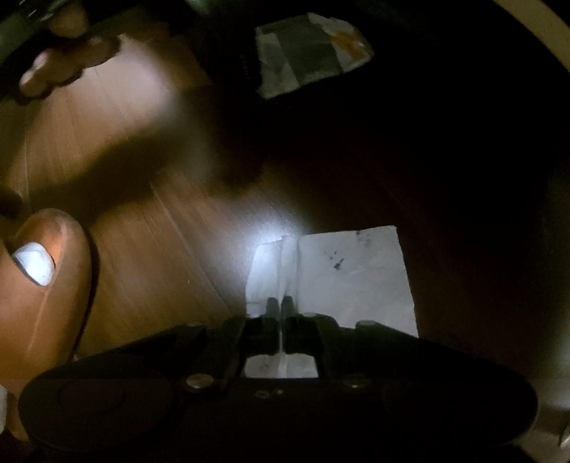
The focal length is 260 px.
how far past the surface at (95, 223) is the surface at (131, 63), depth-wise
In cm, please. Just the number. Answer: 5.0
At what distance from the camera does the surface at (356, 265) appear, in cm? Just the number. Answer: 17.8
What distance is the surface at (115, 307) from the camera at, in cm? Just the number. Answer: 17.3
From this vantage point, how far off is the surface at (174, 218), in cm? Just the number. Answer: 19.0
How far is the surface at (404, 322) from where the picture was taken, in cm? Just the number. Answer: 16.6
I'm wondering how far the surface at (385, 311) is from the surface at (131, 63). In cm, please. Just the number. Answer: 37.9
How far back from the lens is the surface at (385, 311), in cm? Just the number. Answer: 16.2
